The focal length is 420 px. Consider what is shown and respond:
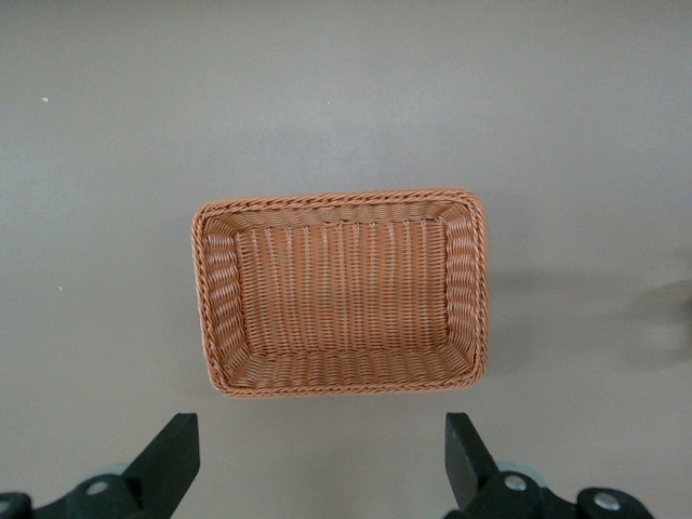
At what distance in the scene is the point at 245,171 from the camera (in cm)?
53.5

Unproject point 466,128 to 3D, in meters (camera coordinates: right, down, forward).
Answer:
(0.147, -0.171, 0.526)

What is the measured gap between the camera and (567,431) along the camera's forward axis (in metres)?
0.581

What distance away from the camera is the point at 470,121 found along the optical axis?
1.721 feet

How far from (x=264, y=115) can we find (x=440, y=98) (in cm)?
22.1

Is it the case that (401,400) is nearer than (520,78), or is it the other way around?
(520,78)

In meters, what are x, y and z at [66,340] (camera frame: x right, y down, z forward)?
(-0.386, 0.104, 0.567)

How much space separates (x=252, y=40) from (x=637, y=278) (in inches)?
22.94

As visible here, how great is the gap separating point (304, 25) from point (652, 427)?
709mm

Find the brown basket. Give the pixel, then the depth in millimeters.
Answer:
(217, 325), 512 millimeters

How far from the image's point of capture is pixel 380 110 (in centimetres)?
52.3

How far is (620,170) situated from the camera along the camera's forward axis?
1.744 feet

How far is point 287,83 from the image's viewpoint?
52.0 cm

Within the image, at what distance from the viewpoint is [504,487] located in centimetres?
10.3

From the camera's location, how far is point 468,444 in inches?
4.94

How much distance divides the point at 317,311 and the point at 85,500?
45.8cm

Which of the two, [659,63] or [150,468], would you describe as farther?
[659,63]
